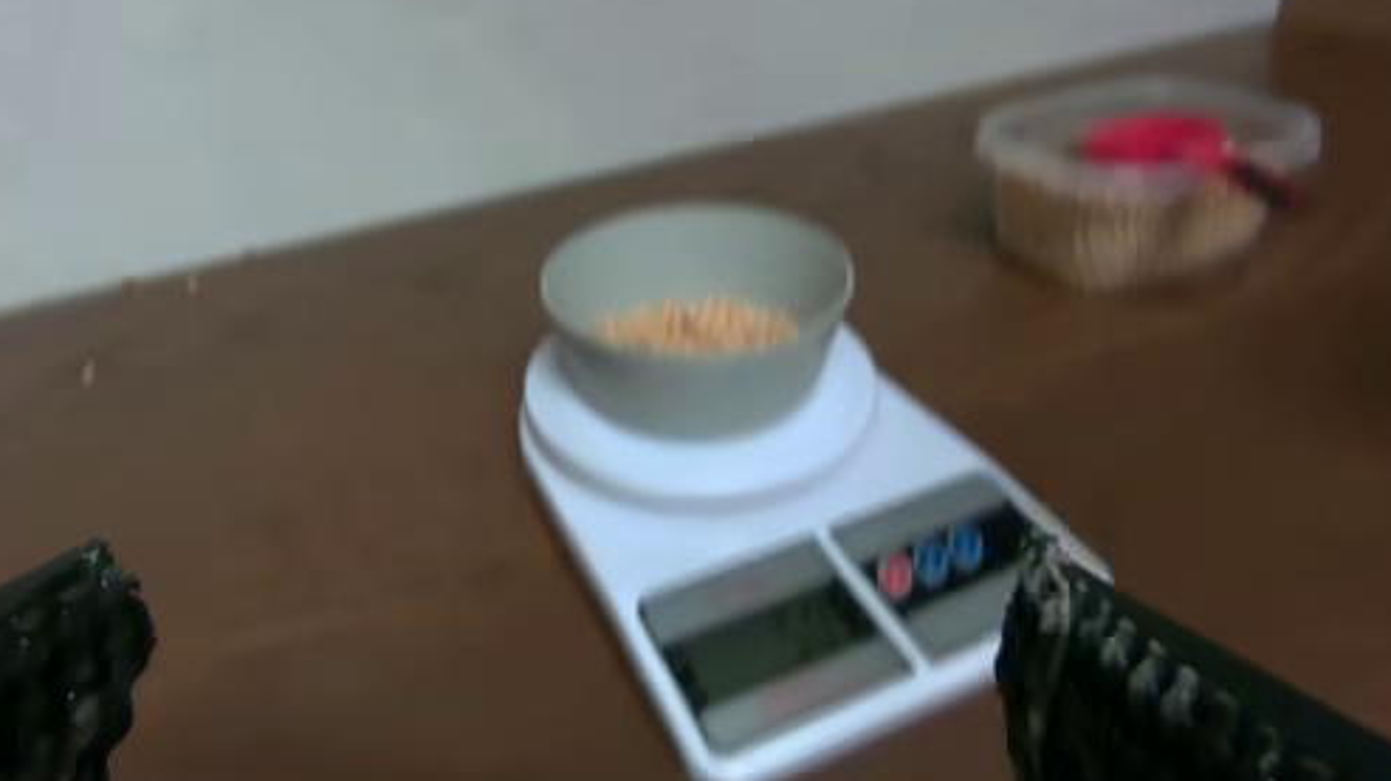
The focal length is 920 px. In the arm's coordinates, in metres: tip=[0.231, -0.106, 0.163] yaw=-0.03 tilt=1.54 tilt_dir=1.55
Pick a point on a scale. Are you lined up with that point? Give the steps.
Scale: pixel (802, 585)
Going straight down, the gripper lands: below the image
Offset right in the image ≈ 0.059 m
Offset up in the image ≈ 0.148 m
Image right, in the arm's axes = (cos(yaw), sin(yaw)) = (cos(-0.03), sin(-0.03)) = (1.000, -0.030)
Image up, in the arm's axes = (-sin(yaw), cos(yaw)) = (0.030, 1.000)
Move = offset right · image right + offset up · image up = 0.059 · (1.000, -0.030) + 0.148 · (0.030, 1.000) = (0.063, 0.146) m
Goal = tip + move = (0.231, -0.106) + (0.063, 0.146) = (0.294, 0.040) m
Length of the move = √(0.063² + 0.146²) = 0.159 m
Lined up (within 0.02 m)? 0.159 ≥ 0.02, so no
